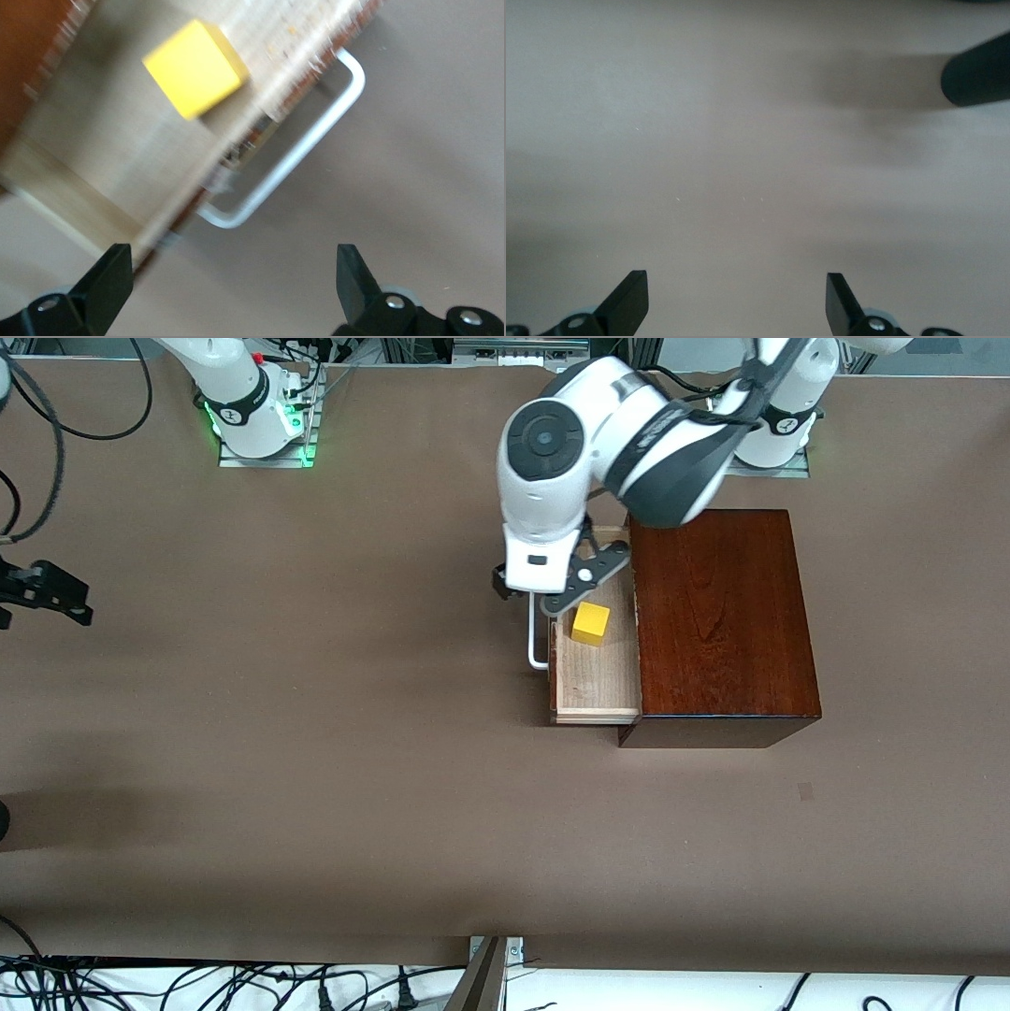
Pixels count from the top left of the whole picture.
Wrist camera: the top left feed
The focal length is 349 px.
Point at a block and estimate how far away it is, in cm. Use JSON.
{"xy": [193, 68], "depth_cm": 23.1}
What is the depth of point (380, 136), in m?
0.393
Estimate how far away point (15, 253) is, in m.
0.501
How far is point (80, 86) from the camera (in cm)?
29.3
